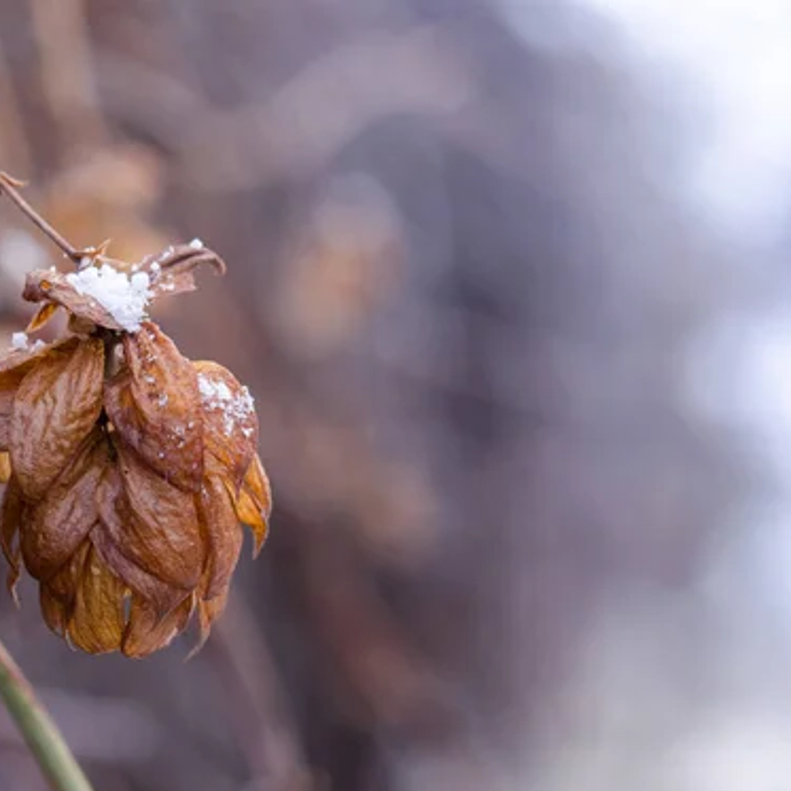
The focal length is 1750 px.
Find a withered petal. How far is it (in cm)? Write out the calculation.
Position in the image: (157, 408)
Edge pixels: (143, 323), (181, 488)
Size in pixels = sqrt((181 - 143)^2 + (488 - 323)^2) = 169 px
Physical size: about 1.6 cm
Depth = focal length * physical size / size in pixels = 1750 * 1.6 / 169 = 16.6 cm
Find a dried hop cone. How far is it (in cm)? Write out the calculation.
Position in the image: (117, 459)
Edge pixels: (83, 264), (147, 654)
Size in pixels = sqrt((147 - 83)^2 + (654 - 264)^2) = 395 px
Physical size: about 3.8 cm
Depth = focal length * physical size / size in pixels = 1750 * 3.8 / 395 = 16.8 cm
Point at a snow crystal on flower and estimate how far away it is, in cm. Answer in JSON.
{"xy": [115, 293], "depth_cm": 16.8}
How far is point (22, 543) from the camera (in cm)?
17.0
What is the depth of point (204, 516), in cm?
16.9
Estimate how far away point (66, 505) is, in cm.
16.8
